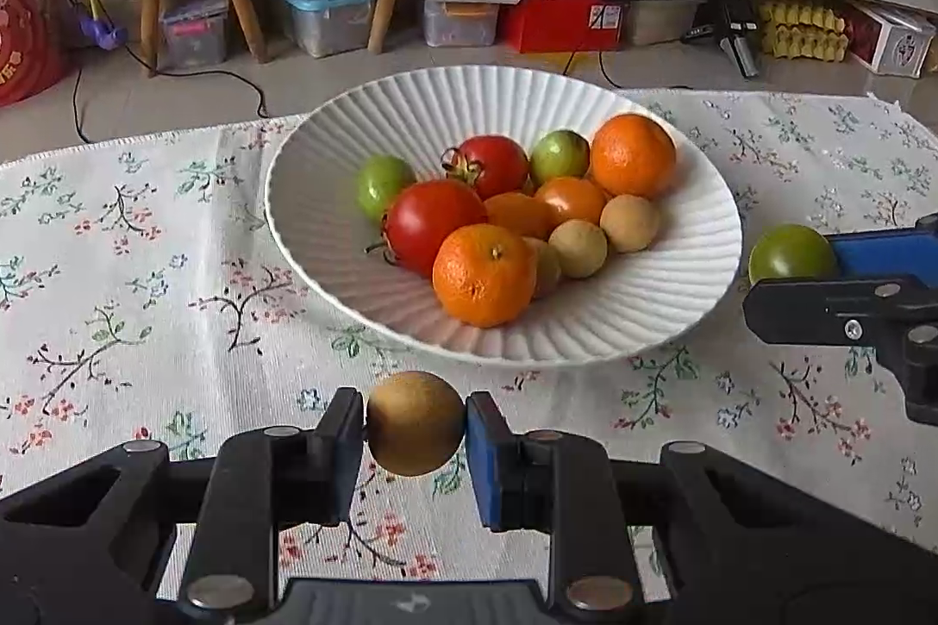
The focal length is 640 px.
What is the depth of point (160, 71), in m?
1.126
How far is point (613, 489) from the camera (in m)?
0.084
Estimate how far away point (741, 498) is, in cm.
8.1
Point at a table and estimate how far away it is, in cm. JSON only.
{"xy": [87, 289], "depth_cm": 27.6}
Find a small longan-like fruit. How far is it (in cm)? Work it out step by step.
Position in the image: (415, 424)
Edges: (415, 371), (415, 476)
Apparent size = 476 - 371 = 105 px
True size ≈ 2.4 cm
Depth = focal length · true size / apparent size = 640 · 2.4 / 105 = 14.6 cm
